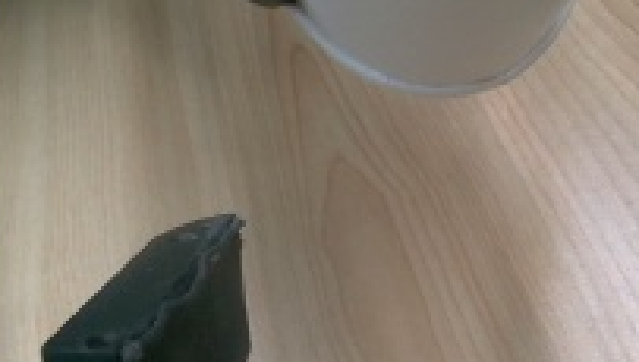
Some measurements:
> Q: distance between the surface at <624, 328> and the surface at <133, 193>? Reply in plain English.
They're about 16.5 cm apart.
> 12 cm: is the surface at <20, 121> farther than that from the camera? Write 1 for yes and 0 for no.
1
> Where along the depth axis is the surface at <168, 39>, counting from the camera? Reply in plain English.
Roughly 29.0 cm.
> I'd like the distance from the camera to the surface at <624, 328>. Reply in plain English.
16.6 cm, roughly.
